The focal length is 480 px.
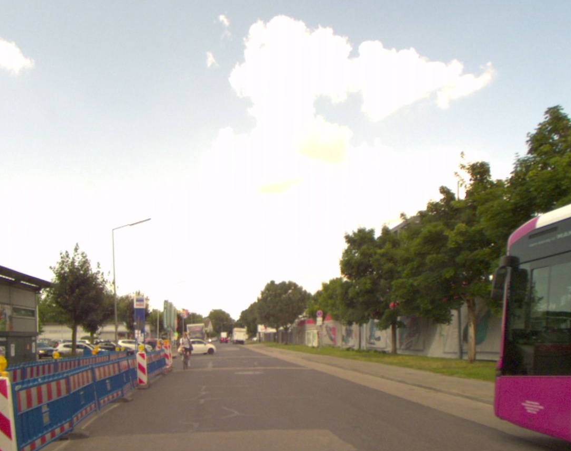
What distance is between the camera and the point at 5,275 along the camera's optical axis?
22.9 m

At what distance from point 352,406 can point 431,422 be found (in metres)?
2.09

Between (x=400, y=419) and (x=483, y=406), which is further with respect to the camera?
(x=483, y=406)

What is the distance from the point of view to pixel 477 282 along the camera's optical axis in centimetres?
2286

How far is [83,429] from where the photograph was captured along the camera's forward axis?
8.29m

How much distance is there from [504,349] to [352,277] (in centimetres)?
2513

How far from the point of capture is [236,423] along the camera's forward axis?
8.59 meters

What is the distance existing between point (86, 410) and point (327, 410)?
511 cm

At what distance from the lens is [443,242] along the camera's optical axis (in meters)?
23.2

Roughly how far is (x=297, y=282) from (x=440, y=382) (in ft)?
199

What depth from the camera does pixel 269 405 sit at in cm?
1073

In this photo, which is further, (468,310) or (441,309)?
(468,310)

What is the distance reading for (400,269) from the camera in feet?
101

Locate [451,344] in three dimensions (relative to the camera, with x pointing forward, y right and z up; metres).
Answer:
(28.64, 9.44, -7.00)

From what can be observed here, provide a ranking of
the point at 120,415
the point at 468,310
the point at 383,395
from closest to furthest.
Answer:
the point at 120,415 < the point at 383,395 < the point at 468,310

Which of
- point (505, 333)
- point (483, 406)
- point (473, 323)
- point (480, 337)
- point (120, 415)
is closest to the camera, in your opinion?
point (505, 333)

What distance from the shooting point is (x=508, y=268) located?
297 inches

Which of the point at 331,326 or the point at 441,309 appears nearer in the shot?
the point at 441,309

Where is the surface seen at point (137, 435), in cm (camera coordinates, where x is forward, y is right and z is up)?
(755, -259, -358)

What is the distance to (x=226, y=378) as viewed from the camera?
17.7m

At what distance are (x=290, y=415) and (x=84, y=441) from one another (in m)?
4.18

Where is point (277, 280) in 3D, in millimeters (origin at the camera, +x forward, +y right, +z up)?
(77360, -1718, -8854)

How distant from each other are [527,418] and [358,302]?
29.2m
